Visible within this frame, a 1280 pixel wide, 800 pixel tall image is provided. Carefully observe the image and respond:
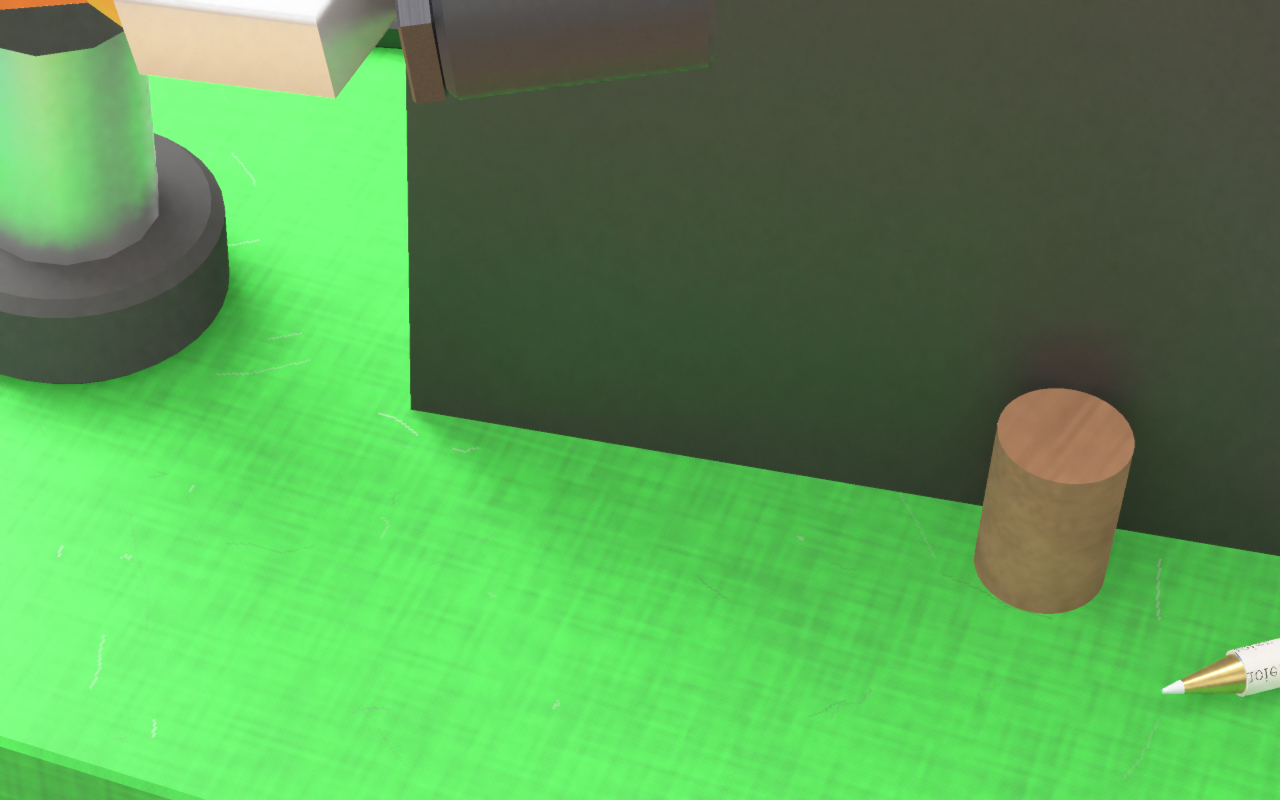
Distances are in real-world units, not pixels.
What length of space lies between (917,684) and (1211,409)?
0.116 m

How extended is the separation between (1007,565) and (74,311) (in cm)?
28.8

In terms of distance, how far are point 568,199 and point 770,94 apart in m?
0.072

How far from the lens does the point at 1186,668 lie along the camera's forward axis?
2.712 feet

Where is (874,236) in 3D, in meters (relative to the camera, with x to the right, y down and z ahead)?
(0.066, -0.046, 0.808)

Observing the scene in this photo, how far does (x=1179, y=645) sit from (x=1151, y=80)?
17.4 centimetres

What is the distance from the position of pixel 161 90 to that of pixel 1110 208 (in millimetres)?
367

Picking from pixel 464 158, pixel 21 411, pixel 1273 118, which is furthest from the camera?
pixel 21 411

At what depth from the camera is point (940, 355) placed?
83.3 cm

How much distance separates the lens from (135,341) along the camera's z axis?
0.882 m

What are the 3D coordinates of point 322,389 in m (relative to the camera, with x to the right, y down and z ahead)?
(-0.098, -0.003, 0.894)

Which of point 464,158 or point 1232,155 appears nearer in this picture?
point 1232,155

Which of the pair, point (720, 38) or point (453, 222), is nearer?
point (720, 38)

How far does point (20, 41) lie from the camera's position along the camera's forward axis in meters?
0.804

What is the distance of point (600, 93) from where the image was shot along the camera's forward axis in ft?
2.599

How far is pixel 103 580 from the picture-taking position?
0.832 metres

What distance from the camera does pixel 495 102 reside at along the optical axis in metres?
0.801

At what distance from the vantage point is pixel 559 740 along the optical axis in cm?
79.7

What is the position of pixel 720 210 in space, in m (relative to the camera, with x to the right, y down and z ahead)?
(0.023, -0.053, 0.812)

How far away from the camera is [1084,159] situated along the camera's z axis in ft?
2.545

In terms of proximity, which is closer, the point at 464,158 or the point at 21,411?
the point at 464,158

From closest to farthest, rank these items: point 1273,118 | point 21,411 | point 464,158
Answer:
point 1273,118 < point 464,158 < point 21,411
